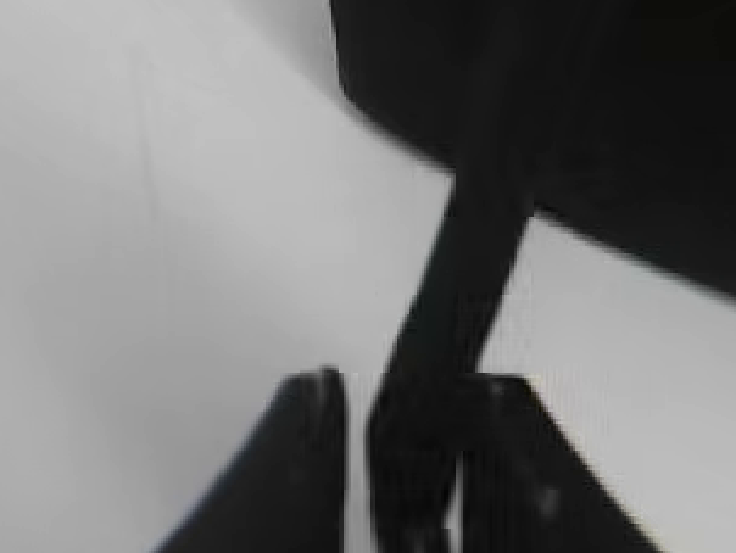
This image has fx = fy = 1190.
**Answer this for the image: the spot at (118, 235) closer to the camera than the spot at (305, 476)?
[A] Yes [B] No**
[B] No

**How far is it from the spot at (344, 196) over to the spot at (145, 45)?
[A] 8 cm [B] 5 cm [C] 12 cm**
[A] 8 cm

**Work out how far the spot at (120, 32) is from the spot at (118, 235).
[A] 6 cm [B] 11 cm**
[A] 6 cm

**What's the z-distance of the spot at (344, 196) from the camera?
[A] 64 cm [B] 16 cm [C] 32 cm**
[C] 32 cm

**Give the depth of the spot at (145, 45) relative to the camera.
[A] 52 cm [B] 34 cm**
[B] 34 cm

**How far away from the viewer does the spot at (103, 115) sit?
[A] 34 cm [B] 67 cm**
[A] 34 cm

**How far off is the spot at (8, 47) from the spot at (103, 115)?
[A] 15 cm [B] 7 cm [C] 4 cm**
[C] 4 cm

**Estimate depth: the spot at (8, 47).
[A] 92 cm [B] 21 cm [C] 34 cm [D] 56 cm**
[C] 34 cm

